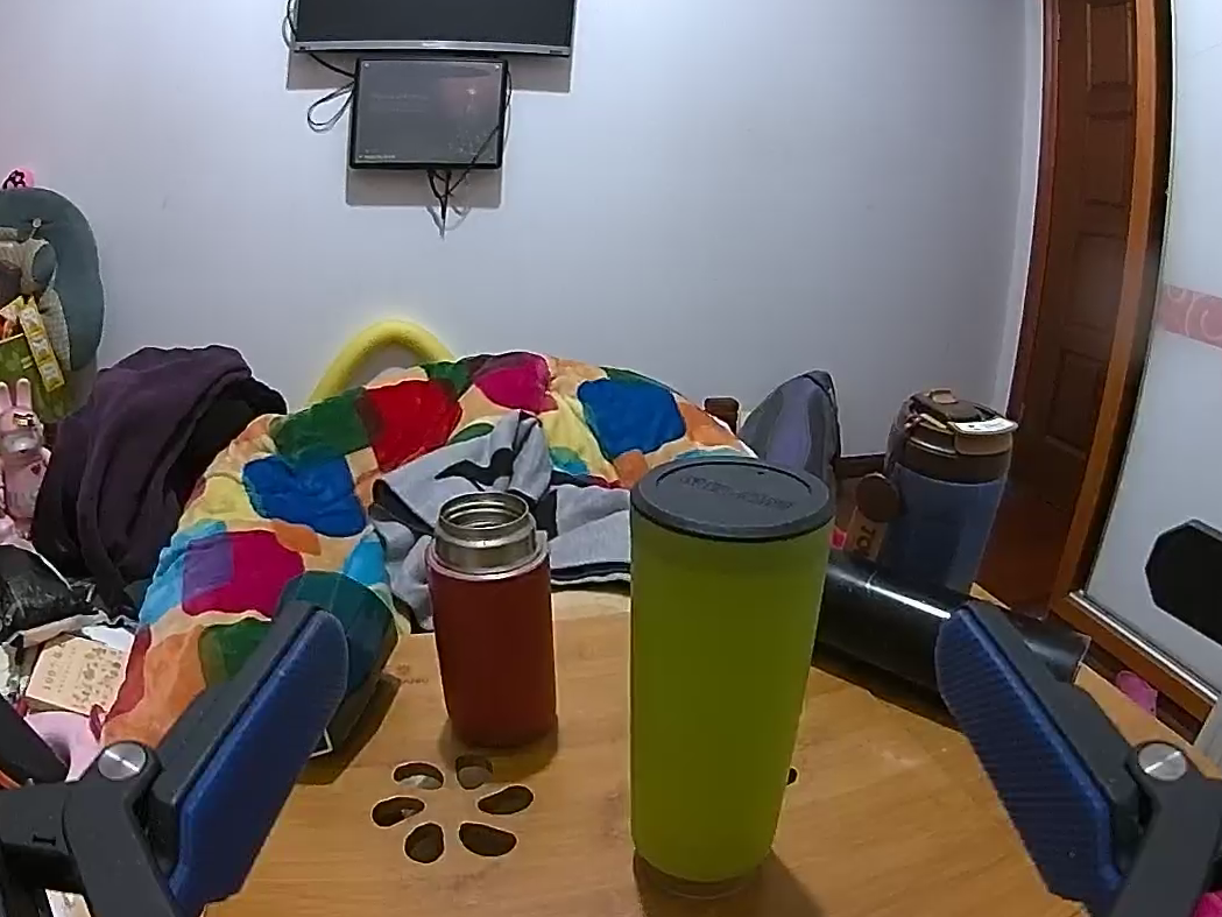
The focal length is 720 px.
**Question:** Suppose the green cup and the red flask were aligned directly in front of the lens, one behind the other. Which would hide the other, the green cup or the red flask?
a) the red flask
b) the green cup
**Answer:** b)

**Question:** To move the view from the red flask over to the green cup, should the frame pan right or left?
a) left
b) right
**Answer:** b)

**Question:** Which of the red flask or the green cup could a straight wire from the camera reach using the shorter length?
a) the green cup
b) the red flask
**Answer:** a)

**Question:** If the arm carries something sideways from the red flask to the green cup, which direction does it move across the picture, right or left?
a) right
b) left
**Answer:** a)

